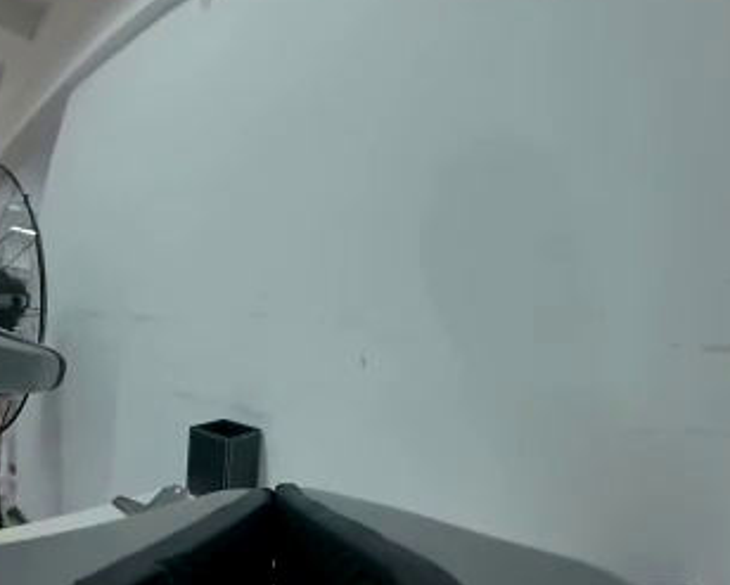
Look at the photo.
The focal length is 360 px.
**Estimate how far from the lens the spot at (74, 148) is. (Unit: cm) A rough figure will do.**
Its depth is about 115 cm.

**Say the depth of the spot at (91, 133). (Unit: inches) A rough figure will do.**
The camera is 43 in from the spot at (91, 133).

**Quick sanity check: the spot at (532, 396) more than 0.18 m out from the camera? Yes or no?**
Yes.

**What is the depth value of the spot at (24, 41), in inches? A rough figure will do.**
Close to 78 in.

